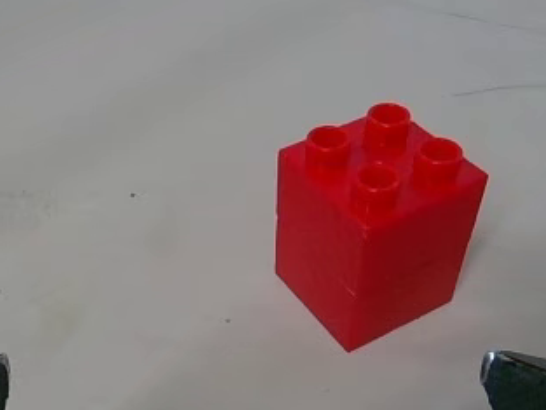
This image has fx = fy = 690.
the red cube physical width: 4.8 cm
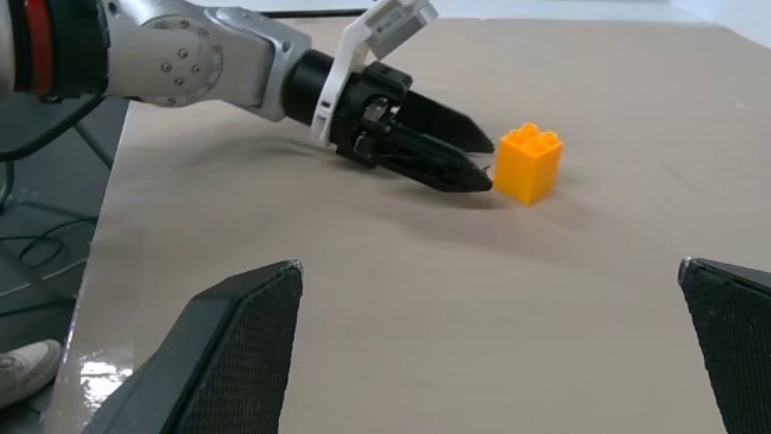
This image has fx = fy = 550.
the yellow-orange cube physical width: 4.5 cm
